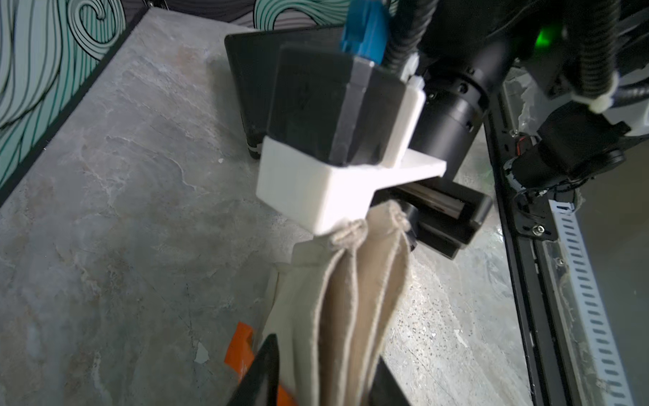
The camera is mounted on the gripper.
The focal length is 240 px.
Based on this photo, what's the distance between point x=550, y=395 and point x=525, y=185?
Options: 26 cm | 37 cm | 18 cm
Answer:
26 cm
Based on this photo, what's the distance between point x=218, y=335 and point x=35, y=255?
Options: 44 cm | 25 cm
Answer:
25 cm
Based on this photo, what's the distance between point x=452, y=390 and point x=355, y=353?
Options: 19 cm | 31 cm | 12 cm
Answer:
31 cm
Is the gap between the camera and point x=355, y=353 smaller than 10 cm?
Options: Yes | No
Answer:
Yes
From the camera, how far is point x=452, y=390?
Options: 6 cm | 10 cm | 29 cm | 17 cm
Answer:
29 cm
How far off is point x=35, y=255 from whoever took this picture?
Options: 29 cm | 13 cm | 20 cm
Answer:
29 cm
